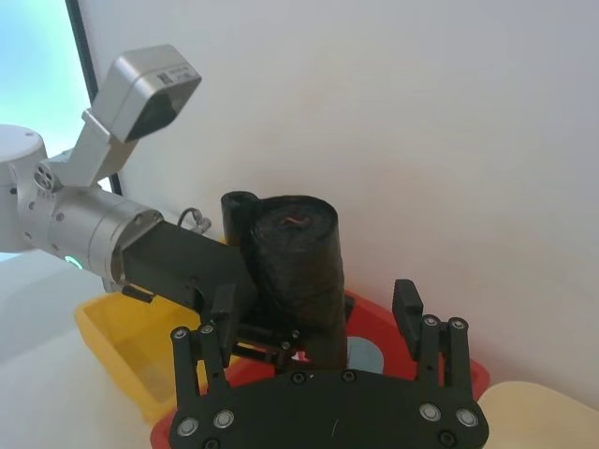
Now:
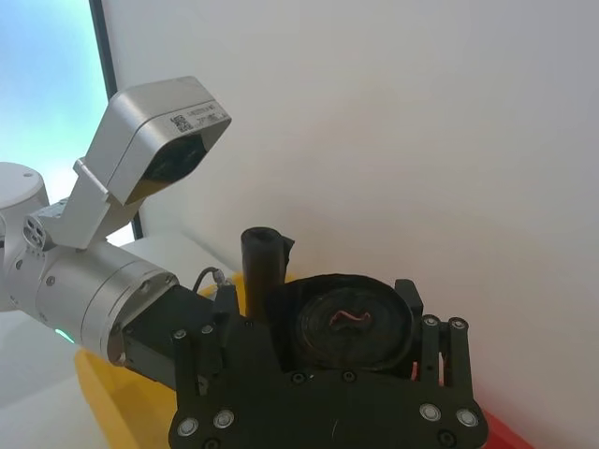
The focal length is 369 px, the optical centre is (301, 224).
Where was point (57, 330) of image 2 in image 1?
[67, 257]
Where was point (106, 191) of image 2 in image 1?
[108, 133]
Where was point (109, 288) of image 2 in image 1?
[108, 220]
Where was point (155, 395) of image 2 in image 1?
[149, 344]
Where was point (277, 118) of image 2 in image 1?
[249, 91]
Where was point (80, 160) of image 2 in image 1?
[87, 110]
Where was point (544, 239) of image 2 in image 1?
[475, 186]
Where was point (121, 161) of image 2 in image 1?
[121, 108]
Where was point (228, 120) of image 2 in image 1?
[199, 78]
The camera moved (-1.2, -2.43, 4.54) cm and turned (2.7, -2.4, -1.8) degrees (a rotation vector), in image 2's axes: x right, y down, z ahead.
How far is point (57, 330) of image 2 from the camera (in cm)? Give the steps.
Match in image 1: (67, 257)
Lens distortion: small
Corrected for the turn = (67, 257) rotated by (-2.7, 2.4, 1.8) degrees = (86, 267)
Disparity in y = 267 - 330 = -63 px
Pixels from centre = 267 - 224 = 43 px
Depth = (focal length * move down - pixels from centre * move ahead) / disparity = (369 * (-2.43) - 43 * 4.54) / (-63) = (-896.67 - 195.22) / (-63) = -1091.89 / (-63) = 17.3 cm
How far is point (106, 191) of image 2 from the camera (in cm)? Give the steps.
Match in image 1: (108, 133)
Lens distortion: small
Corrected for the turn = (108, 133) rotated by (-2.7, 2.4, 1.8) degrees = (132, 147)
Disparity in y = 147 - 191 = -44 px
Pixels from centre = 147 - 224 = -77 px
Depth = (focal length * move down - pixels from centre * move ahead) / disparity = (369 * (-2.43) - (-77) * 4.54) / (-44) = (-896.67 - (-349.58)) / (-44) = -547.09 / (-44) = 12.4 cm
